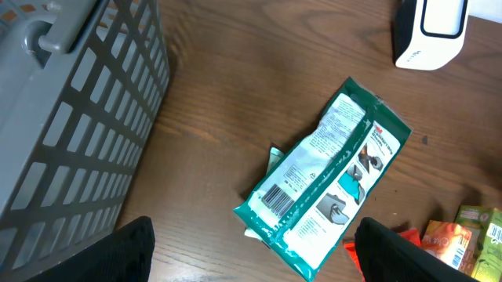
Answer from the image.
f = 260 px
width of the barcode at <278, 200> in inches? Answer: 1.4in
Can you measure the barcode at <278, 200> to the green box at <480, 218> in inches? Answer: 11.8in
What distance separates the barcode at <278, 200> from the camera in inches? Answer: 13.3in
